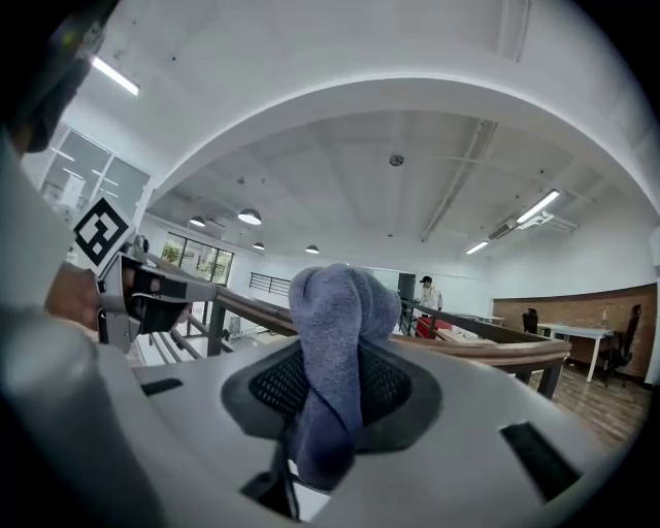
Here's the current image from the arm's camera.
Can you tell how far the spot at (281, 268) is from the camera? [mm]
8742 mm.

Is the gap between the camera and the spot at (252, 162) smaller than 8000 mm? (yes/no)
Yes.

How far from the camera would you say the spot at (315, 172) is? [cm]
383.5 cm.

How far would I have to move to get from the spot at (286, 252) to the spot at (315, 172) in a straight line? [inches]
215.4 in.

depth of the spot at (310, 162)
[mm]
3491 mm.

